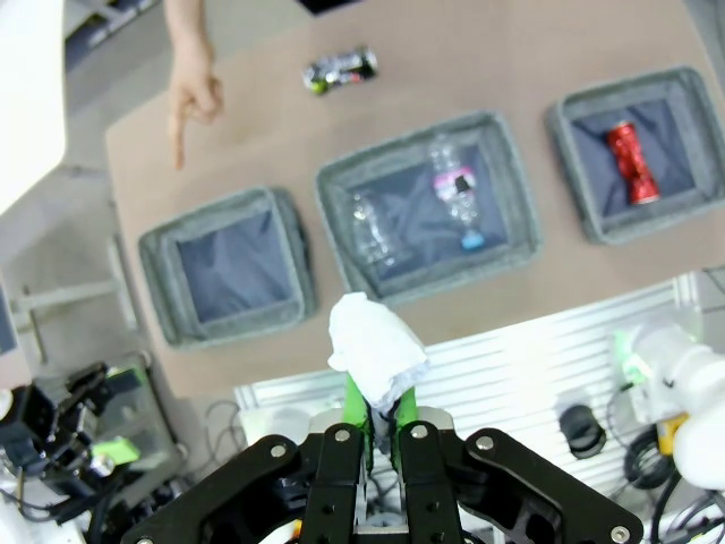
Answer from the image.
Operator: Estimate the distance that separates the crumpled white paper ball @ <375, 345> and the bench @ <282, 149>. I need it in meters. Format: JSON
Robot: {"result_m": 0.612}
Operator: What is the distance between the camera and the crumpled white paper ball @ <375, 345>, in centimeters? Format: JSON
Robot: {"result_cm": 12.6}
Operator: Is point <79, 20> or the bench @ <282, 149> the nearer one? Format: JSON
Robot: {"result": "bench @ <282, 149>"}
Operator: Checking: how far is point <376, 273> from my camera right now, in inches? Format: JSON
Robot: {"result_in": 25.7}
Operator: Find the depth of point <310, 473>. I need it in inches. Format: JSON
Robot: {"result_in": 3.9}
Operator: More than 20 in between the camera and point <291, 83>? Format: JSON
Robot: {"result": true}
